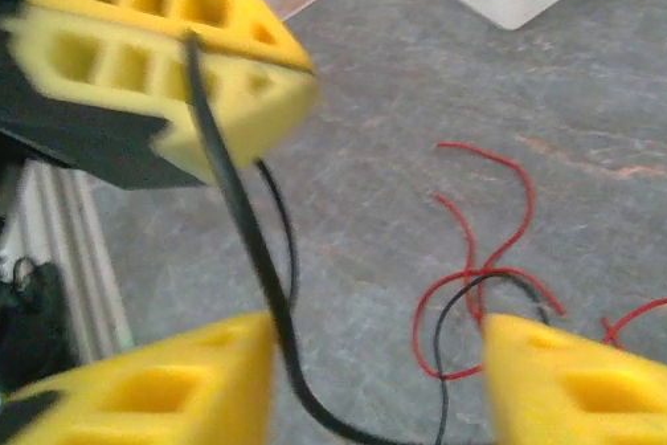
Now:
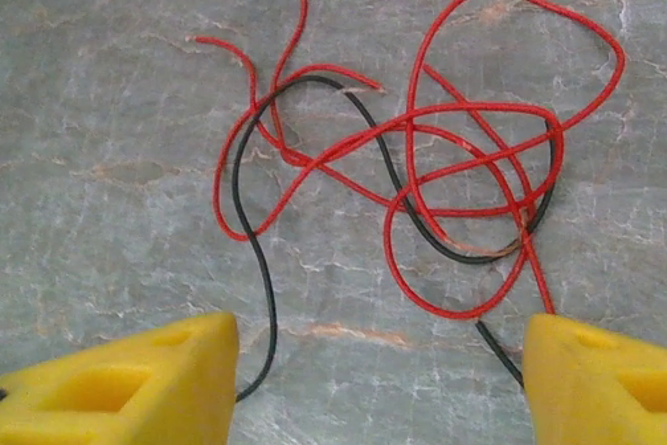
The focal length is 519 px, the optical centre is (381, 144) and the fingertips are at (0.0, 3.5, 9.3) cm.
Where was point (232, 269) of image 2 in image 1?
[402, 383]
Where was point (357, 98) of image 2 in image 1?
[545, 313]
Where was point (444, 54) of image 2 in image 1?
[620, 317]
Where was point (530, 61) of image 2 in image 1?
out of view
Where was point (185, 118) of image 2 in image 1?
[406, 250]
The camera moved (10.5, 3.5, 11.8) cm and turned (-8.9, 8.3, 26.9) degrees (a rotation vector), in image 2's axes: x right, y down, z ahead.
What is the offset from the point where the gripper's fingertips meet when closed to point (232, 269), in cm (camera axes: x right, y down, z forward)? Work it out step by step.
In image 1: (402, 383)
Lens distortion: small
Without the rotation = (402, 383) rotated by (8.9, -8.3, -26.9) degrees = (412, 276)
Disparity in x = 412 - 232 = 180 px
Pixels from centre = 412 - 381 = 31 px
Depth = (focal length × move right - pixels from centre × move ahead) / disparity = (519 × 10.5 - 31 × 11.8) / 180 = (5449.5 - 365.8) / 180 = 5083.7 / 180 = 28.2 cm
Right of the camera = (x - centre x) × depth / focal length = (232 - 381) × 28.2 / 519 = -8.1 cm
Down from the camera = (y - centre y) × depth / focal length = (269 - 144) × 28.2 / 519 = 6.8 cm
From the fingertips = (right, down, depth) - fingertips = (-8.1, 6.8, 28.2) - (0.0, 3.5, 9.3) = (-8.1, 3.3, 18.9) cm
Between the fingers? no
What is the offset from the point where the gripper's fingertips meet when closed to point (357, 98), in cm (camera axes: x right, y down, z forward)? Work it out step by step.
In image 1: (545, 313)
Lens distortion: small
Without the rotation = (545, 313) rotated by (8.9, -8.3, -26.9) degrees = (501, 157)
Disparity in x = 501 - 357 = 144 px
Pixels from centre = 501 - 381 = 120 px
Depth = (focal length × move right - pixels from centre × move ahead) / disparity = (519 × 10.5 - 120 × 11.8) / 144 = (5449.5 - 1416) / 144 = 4033.5 / 144 = 28.0 cm
Right of the camera = (x - centre x) × depth / focal length = (357 - 381) × 28.0 / 519 = -1.3 cm
Down from the camera = (y - centre y) × depth / focal length = (98 - 144) × 28.0 / 519 = -2.5 cm
From the fingertips = (right, down, depth) - fingertips = (-1.3, -2.5, 28.0) - (0.0, 3.5, 9.3) = (-1.3, -6.0, 18.7) cm
Between the fingers? no
